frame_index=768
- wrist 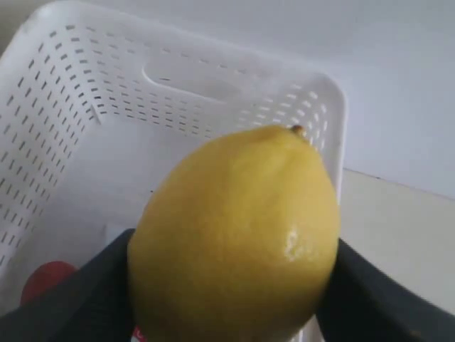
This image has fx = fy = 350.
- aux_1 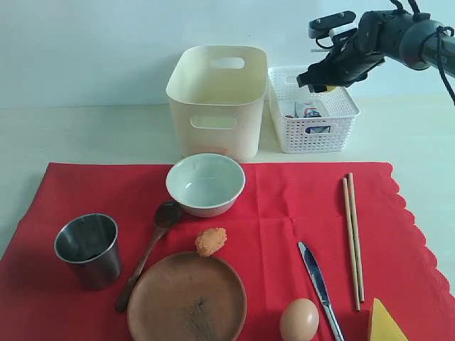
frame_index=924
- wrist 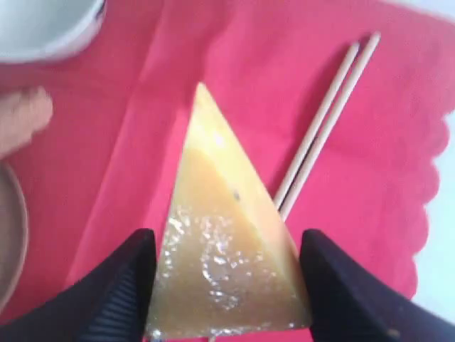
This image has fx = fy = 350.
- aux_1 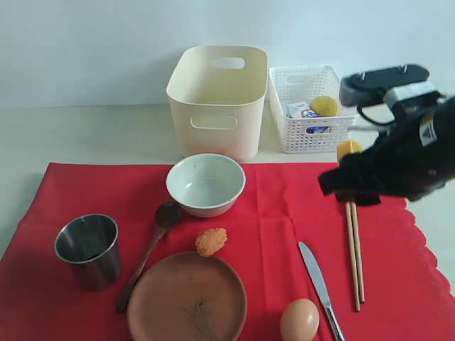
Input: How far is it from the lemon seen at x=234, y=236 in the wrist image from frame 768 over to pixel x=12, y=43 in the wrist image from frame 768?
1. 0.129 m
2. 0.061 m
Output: 1
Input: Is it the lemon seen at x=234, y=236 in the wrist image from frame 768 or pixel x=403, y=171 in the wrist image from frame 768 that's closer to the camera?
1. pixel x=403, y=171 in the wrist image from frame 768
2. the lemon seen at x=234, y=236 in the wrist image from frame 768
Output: 2
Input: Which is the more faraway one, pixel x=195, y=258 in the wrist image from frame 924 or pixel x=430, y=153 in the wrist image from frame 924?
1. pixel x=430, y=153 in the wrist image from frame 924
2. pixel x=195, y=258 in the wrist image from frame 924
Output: 1
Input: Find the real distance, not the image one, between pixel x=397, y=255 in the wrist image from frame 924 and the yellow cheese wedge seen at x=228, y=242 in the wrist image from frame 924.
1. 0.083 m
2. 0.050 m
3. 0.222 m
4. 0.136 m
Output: 3
